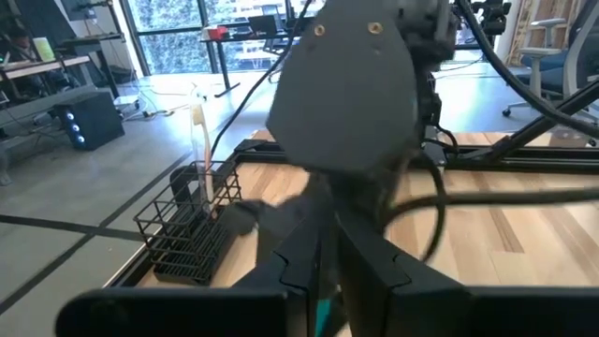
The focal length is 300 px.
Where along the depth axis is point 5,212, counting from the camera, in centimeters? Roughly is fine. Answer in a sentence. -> The range from the camera to point 5,212 is 220 cm.
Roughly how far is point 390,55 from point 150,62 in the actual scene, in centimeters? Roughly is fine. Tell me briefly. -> Straight-line distance, point 390,55 to point 150,62: 581 cm.
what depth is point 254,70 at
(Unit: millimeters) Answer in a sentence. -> Looking through the camera, point 254,70 is about 4665 mm away.
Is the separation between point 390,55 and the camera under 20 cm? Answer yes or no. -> yes
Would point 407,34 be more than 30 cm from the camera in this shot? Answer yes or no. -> no
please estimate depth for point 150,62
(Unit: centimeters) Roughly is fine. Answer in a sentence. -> The distance from the camera to point 150,62 is 503 cm.
